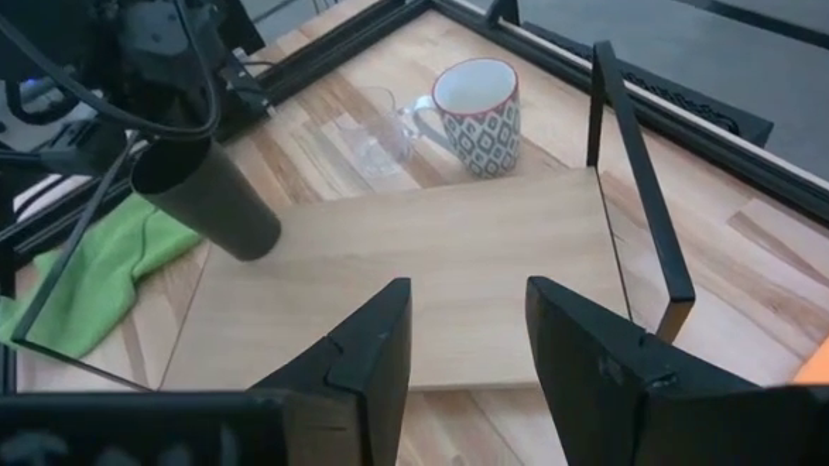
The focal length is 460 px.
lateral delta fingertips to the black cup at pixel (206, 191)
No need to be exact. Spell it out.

Left nineteen centimetres.

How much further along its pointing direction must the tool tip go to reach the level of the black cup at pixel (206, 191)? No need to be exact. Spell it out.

Twenty-six centimetres.

